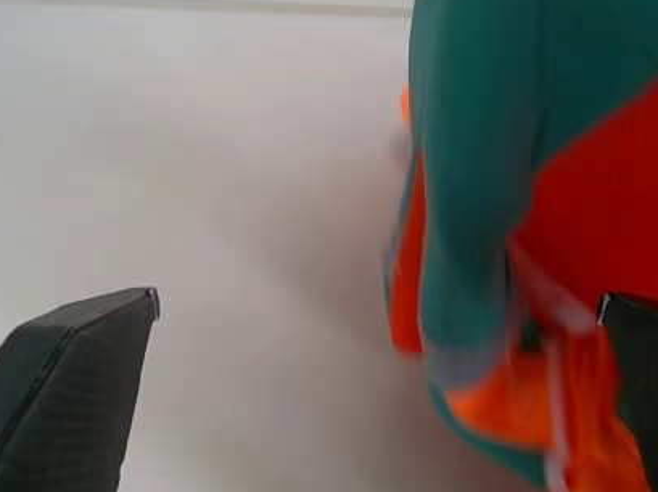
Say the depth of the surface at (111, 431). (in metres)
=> Approx. 0.083 meters
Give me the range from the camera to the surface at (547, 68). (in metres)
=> Approx. 0.080 meters
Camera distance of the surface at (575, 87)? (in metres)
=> Approx. 0.083 meters
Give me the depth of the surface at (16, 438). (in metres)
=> Approx. 0.060 meters
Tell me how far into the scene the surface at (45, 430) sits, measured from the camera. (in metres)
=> Approx. 0.065 meters
